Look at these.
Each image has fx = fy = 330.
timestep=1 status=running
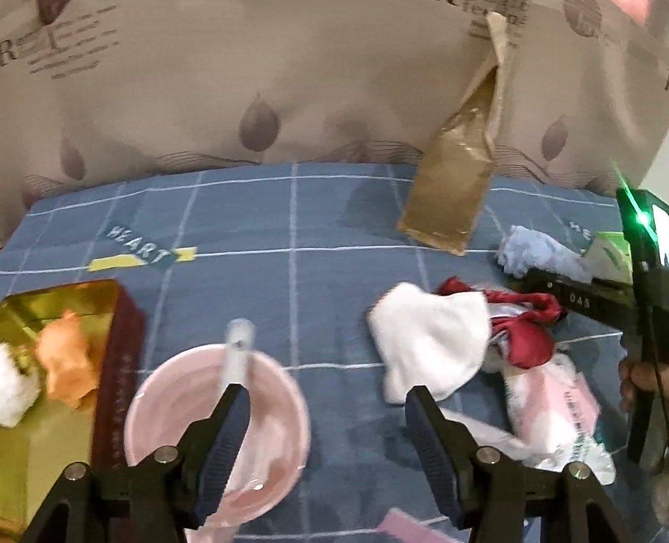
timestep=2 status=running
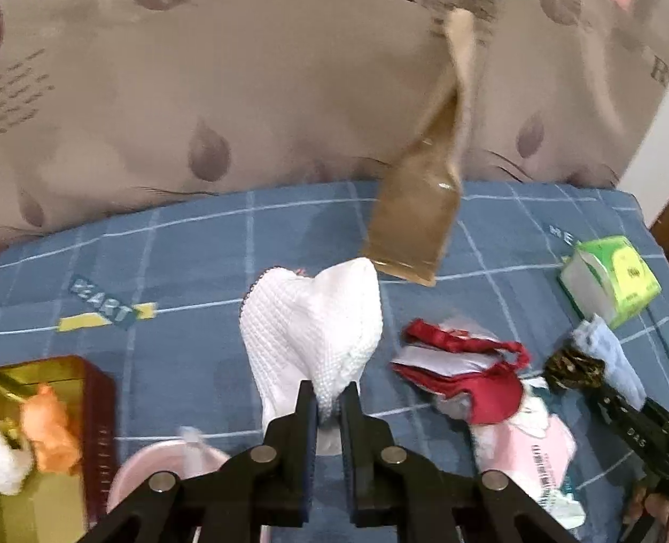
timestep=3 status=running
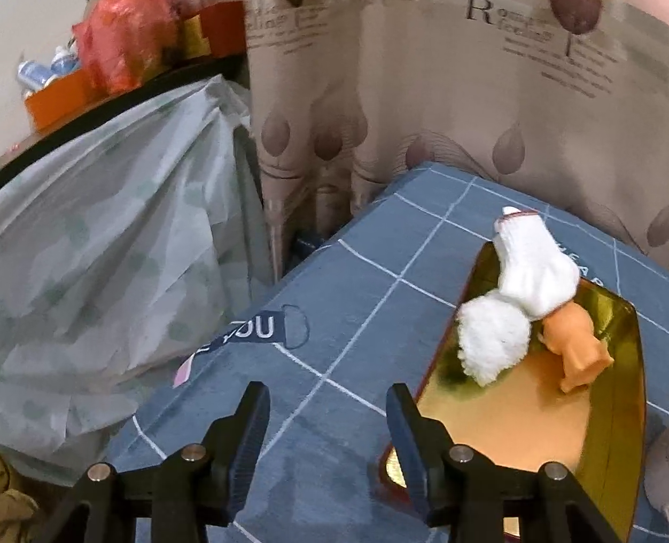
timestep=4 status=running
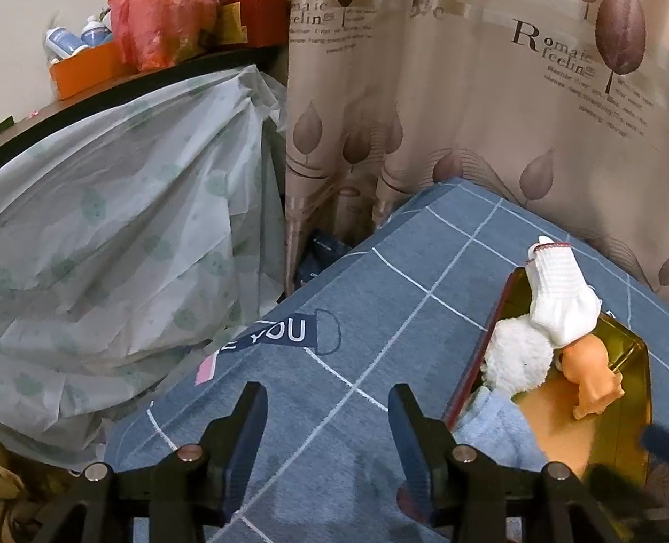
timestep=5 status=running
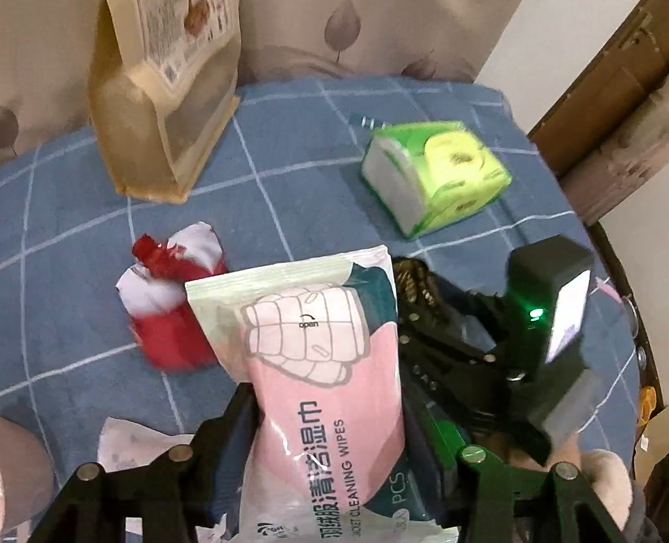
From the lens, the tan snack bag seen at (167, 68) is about seven inches away.
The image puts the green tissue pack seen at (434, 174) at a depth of ten inches.
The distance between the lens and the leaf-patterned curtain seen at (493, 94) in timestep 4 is sixteen inches.
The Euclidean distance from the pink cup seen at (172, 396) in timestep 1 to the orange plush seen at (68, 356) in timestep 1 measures five inches.
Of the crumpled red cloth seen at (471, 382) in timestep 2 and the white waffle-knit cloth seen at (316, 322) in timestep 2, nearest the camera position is the white waffle-knit cloth.
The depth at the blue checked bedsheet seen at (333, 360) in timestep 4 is ten inches.
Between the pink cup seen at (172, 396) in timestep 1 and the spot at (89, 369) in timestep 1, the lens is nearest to the pink cup seen at (172, 396) in timestep 1.
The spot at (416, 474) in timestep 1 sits seven inches from the camera.
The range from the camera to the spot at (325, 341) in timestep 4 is ten inches.
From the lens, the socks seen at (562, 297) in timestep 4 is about nine inches away.
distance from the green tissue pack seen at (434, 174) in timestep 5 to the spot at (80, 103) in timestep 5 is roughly sixteen inches
